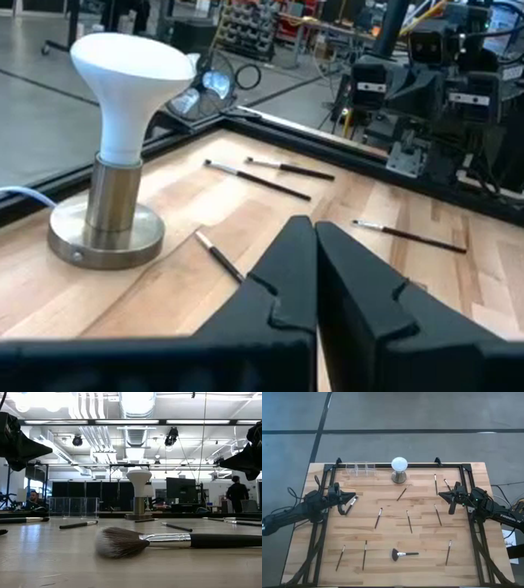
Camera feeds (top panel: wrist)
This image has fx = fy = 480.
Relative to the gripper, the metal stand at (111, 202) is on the left.
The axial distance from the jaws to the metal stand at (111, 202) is 213 mm.
